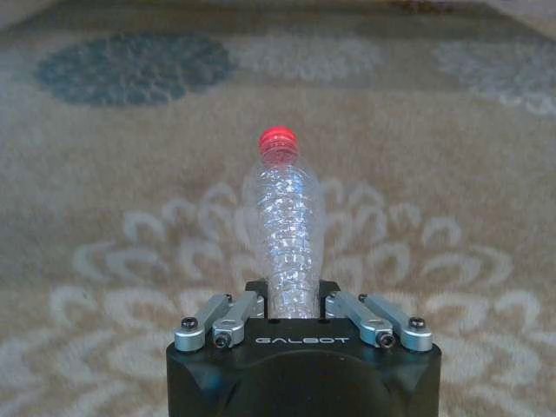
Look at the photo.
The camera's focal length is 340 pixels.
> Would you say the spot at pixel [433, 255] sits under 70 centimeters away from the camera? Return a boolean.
True
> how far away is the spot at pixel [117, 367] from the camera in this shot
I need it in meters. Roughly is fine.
0.25 meters
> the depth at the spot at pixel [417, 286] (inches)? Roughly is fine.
12 inches
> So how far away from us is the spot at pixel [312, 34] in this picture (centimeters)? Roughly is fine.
82 centimeters
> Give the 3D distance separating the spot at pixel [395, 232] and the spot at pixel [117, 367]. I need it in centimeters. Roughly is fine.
28 centimeters
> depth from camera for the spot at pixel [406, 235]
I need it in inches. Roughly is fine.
14 inches
